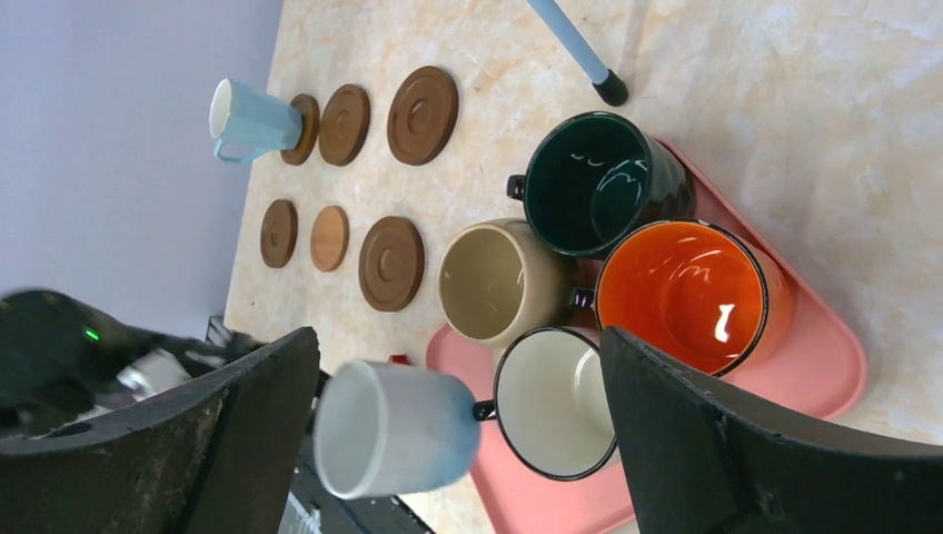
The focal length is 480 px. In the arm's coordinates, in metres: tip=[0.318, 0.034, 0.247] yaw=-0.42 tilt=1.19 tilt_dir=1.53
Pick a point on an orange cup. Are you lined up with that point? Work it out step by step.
Orange cup: at (682, 294)
Spot straight below the gripper: (693, 345)
Offset right in the image ≈ -0.004 m
Offset up in the image ≈ 0.033 m
Image right, in the arm's axes = (cos(yaw), sin(yaw)) = (cos(-0.42), sin(-0.42)) = (0.913, -0.408)
Image up, in the arm's axes = (-sin(yaw), cos(yaw)) = (0.408, 0.913)
Move = offset right × image right + offset up × image up = -0.004 × (0.913, -0.408) + 0.033 × (0.408, 0.913) = (0.010, 0.032) m
New position = tip + move = (0.318, 0.034) + (0.010, 0.032) = (0.328, 0.066) m
Distance to move = √(0.010² + 0.032²) = 0.034 m
Lined up (within 0.02 m)? 0.034 ≥ 0.02, so no
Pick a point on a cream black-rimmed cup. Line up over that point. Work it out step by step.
Cream black-rimmed cup: at (557, 402)
Spot straight below the gripper: (693, 345)
Offset right in the image ≈ -0.066 m
Offset up in the image ≈ -0.036 m
Image right, in the arm's axes = (cos(yaw), sin(yaw)) = (cos(-0.42), sin(-0.42)) = (0.913, -0.408)
Image up, in the arm's axes = (-sin(yaw), cos(yaw)) = (0.408, 0.913)
Move = offset right × image right + offset up × image up = -0.066 × (0.913, -0.408) + (-0.036) × (0.408, 0.913) = (-0.075, -0.006) m
New position = tip + move = (0.318, 0.034) + (-0.075, -0.006) = (0.243, 0.028) m
Distance to move = √((-0.075)² + (-0.006)²) = 0.075 m
Lined up to begin with (within 0.02 m)? 0.075 ≥ 0.02, so no
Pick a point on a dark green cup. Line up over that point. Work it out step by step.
Dark green cup: at (594, 184)
Spot straight below the gripper: (693, 345)
Offset right in the image ≈ -0.061 m
Offset up in the image ≈ 0.121 m
Image right, in the arm's axes = (cos(yaw), sin(yaw)) = (cos(-0.42), sin(-0.42)) = (0.913, -0.408)
Image up, in the arm's axes = (-sin(yaw), cos(yaw)) = (0.408, 0.913)
Move = offset right × image right + offset up × image up = -0.061 × (0.913, -0.408) + 0.121 × (0.408, 0.913) = (-0.006, 0.135) m
New position = tip + move = (0.318, 0.034) + (-0.006, 0.135) = (0.312, 0.169) m
Distance to move = √((-0.006)² + 0.135²) = 0.135 m
Lined up to begin with (within 0.02 m)? 0.135 ≥ 0.02, so no
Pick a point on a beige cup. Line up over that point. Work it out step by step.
Beige cup: at (496, 282)
Spot straight below the gripper: (693, 345)
Offset right in the image ≈ -0.134 m
Offset up in the image ≈ 0.051 m
Image right, in the arm's axes = (cos(yaw), sin(yaw)) = (cos(-0.42), sin(-0.42)) = (0.913, -0.408)
Image up, in the arm's axes = (-sin(yaw), cos(yaw)) = (0.408, 0.913)
Move = offset right × image right + offset up × image up = -0.134 × (0.913, -0.408) + 0.051 × (0.408, 0.913) = (-0.102, 0.101) m
New position = tip + move = (0.318, 0.034) + (-0.102, 0.101) = (0.216, 0.135) m
Distance to move = √((-0.102)² + 0.101²) = 0.144 m
Lined up to begin with (within 0.02 m)? 0.144 ≥ 0.02, so no
